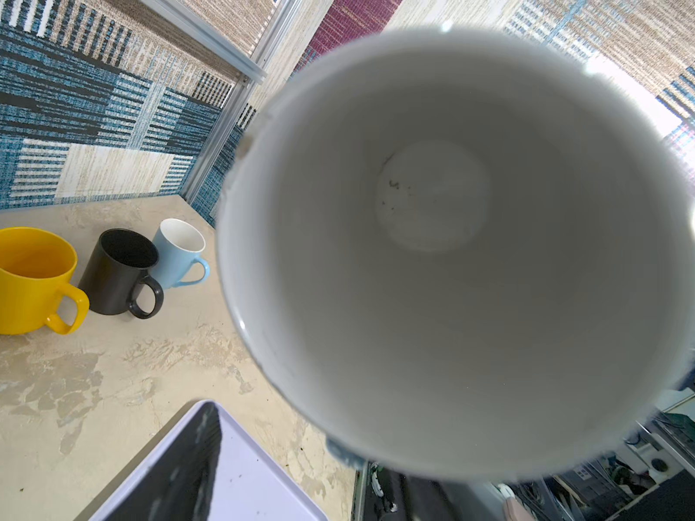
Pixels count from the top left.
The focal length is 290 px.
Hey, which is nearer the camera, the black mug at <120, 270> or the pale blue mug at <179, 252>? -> black mug
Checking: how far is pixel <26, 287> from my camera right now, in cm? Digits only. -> 27
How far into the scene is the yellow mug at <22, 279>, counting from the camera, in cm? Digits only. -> 26
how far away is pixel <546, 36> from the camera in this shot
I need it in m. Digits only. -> 0.62
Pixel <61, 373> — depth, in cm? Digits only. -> 31
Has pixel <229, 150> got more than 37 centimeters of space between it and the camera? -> yes
